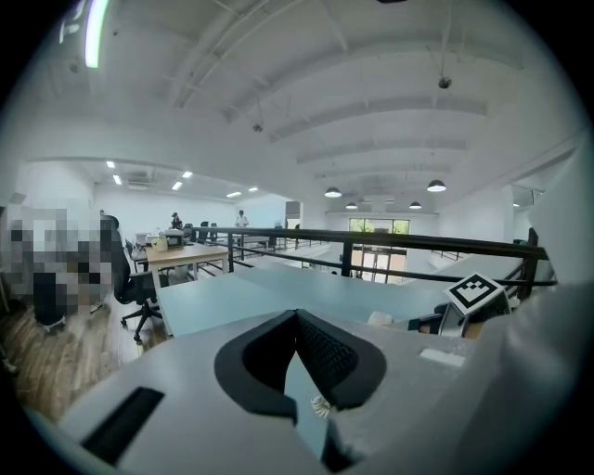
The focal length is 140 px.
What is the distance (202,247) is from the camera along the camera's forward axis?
5.479ft

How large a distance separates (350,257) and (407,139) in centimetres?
447.8

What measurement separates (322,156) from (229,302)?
4.998m

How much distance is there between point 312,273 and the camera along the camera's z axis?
0.913 meters

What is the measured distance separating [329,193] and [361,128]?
6.953 ft

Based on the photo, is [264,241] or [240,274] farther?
[264,241]

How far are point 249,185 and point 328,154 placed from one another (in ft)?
9.031

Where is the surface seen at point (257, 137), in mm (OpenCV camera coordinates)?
(-1112, -2879, 3451)

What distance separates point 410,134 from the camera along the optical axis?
2581 millimetres

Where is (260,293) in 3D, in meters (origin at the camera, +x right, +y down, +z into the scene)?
(-0.163, 0.256, 0.601)

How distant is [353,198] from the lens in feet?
20.933

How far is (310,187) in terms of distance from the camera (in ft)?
19.840

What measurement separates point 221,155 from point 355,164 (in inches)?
173.11

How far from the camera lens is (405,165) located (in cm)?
380.6

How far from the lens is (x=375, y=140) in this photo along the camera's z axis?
327.6cm

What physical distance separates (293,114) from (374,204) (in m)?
5.062

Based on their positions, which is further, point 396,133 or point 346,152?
point 346,152

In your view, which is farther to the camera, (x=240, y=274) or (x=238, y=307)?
(x=240, y=274)

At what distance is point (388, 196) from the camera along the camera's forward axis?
18.059 feet

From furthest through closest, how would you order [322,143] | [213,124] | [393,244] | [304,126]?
1. [322,143]
2. [304,126]
3. [213,124]
4. [393,244]

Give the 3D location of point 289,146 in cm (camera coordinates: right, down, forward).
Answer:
(-23.0, -297.1, 405.9)

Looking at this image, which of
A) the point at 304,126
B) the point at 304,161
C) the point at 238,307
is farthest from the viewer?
the point at 304,161

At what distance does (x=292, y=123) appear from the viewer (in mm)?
3031
